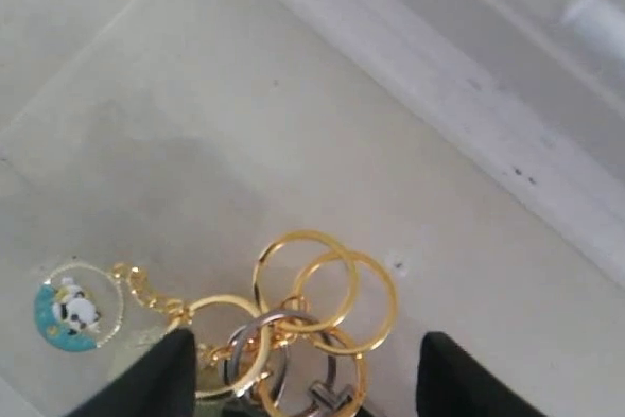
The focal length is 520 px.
the round charm less than 7.7 inches from the end effector fingertips
Answer yes or no. Yes
